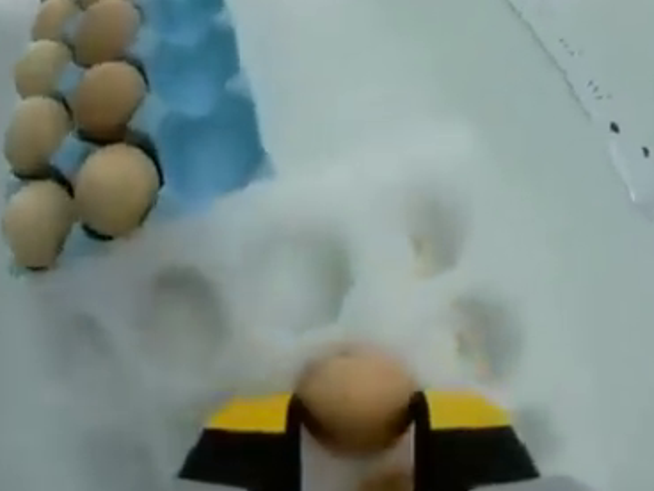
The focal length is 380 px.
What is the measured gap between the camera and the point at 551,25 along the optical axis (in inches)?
8.37

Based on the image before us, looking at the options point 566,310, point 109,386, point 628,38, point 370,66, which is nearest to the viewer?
point 109,386

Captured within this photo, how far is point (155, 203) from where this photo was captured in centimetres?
14.0

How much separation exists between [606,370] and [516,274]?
0.082 metres

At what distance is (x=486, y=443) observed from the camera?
2.90 inches

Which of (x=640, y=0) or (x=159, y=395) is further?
(x=640, y=0)

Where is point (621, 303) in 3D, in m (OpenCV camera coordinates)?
(0.164, 0.037, 0.162)

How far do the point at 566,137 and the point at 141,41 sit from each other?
24.6cm

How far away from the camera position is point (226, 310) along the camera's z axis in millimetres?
131

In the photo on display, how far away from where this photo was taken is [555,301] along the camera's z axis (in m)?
0.162

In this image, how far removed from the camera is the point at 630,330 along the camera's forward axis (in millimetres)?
158

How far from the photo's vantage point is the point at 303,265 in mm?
138

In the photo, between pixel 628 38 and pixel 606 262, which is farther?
pixel 628 38

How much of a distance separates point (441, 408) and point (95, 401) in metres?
0.134

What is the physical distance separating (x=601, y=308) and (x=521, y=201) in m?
0.076

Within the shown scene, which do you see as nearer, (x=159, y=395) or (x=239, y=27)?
(x=159, y=395)

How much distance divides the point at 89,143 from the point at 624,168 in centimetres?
30.8

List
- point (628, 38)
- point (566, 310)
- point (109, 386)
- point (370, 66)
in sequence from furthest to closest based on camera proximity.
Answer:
point (628, 38) → point (370, 66) → point (566, 310) → point (109, 386)

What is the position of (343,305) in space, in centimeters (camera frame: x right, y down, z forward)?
(0.6, 2.2, 13.8)

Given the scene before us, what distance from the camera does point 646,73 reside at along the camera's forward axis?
210 mm

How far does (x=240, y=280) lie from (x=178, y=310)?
27mm

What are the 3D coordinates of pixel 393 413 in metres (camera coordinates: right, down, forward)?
(0.018, 0.049, 0.099)

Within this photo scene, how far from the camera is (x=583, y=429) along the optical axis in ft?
0.475
